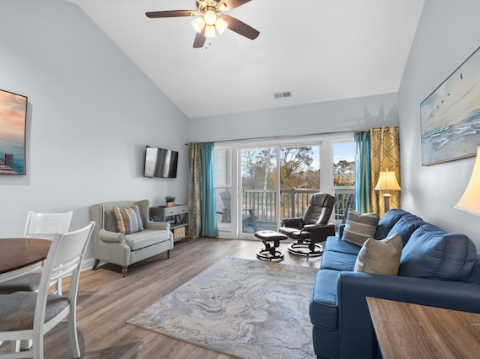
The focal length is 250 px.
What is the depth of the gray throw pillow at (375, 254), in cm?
158.5
